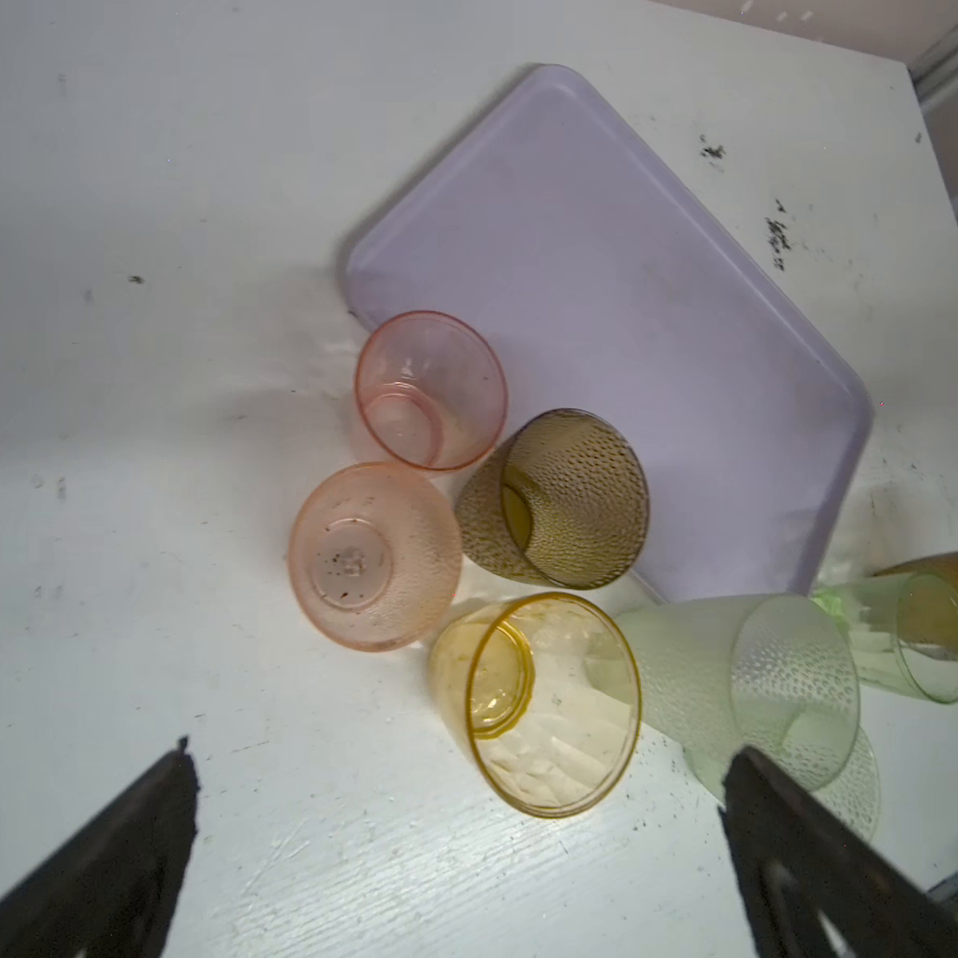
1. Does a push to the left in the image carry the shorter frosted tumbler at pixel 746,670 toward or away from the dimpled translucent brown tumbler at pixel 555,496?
toward
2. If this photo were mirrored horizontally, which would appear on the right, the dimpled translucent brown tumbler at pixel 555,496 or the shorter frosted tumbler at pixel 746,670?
the dimpled translucent brown tumbler
